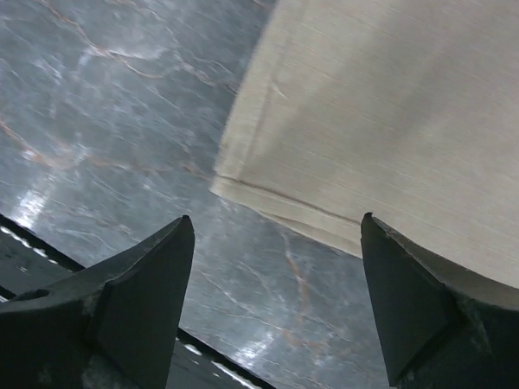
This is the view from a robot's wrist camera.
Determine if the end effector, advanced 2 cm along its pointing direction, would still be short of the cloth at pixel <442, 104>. Yes
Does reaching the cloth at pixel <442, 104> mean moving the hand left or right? right
